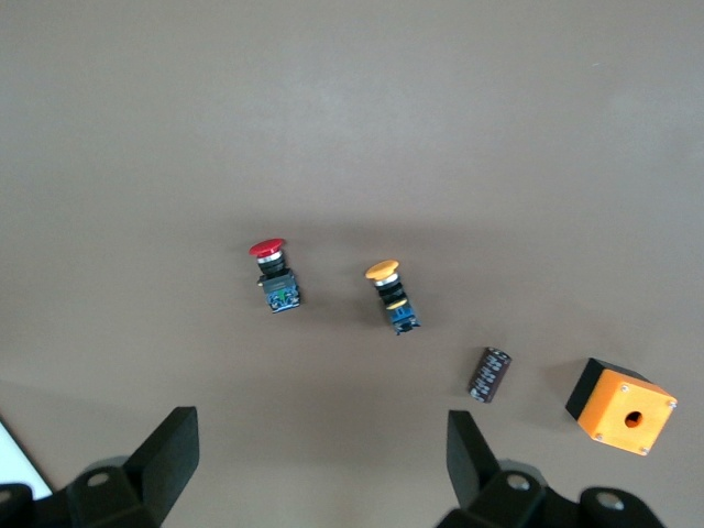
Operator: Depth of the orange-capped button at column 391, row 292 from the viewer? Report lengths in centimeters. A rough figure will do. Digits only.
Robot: 47
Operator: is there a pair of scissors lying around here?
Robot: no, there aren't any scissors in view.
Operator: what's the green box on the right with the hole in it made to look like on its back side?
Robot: the box with the hole isn't green, it's orange with a black back part.
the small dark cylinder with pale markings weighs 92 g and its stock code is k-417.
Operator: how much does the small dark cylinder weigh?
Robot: 92 g
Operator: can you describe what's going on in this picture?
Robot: a few small electrical-looking parts are spread out on a plain grey surface, including two push buttons, a little dark cylinder and a box with a hole in its face. black gripper fingers poke in from the bottom, and there's a bright pale shape in the lower left corner.
